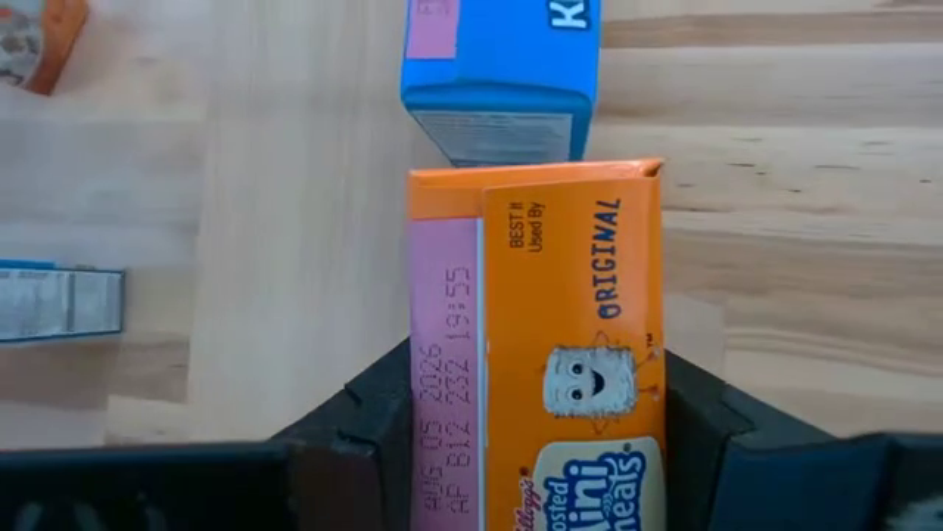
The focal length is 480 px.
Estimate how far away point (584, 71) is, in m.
0.100
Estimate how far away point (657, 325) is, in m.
0.072
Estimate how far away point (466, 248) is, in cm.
7.3
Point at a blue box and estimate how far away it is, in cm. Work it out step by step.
Position in the image: (501, 67)
Edge pixels: (401, 83), (597, 83)
Span in pixels = 597 - 401 = 196 px
Real span: about 4.2 cm
Depth = focal length * real span / span in pixels = 480 * 4.2 / 196 = 10.3 cm
